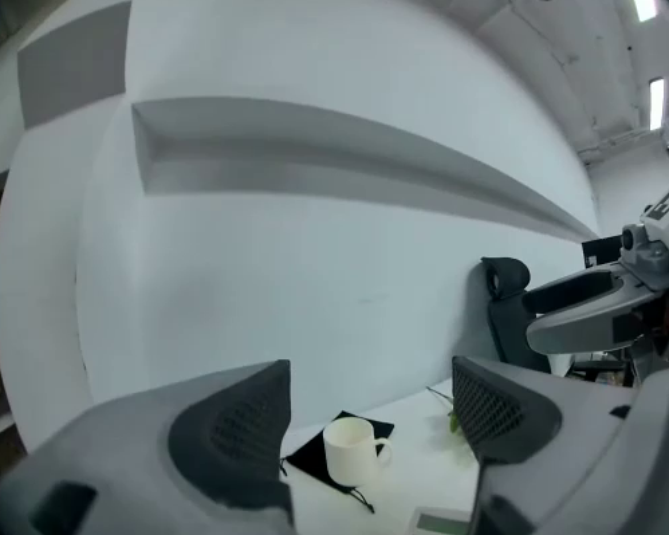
Operator: what depth is pixel <247, 203> at
Robot: about 487 millimeters
Operator: How much is the distance from pixel <499, 254> to pixel <197, 148>?
Robot: about 1194 millimeters
Operator: Report the depth value at pixel <504, 299>.
Robot: about 576 millimeters
Operator: For the log: distance between pixel <500, 201> and pixel <287, 414>?
Robot: about 1189 millimeters
Operator: Can you tell how far pixel <500, 201> is from the camera?
Robot: about 790 millimeters
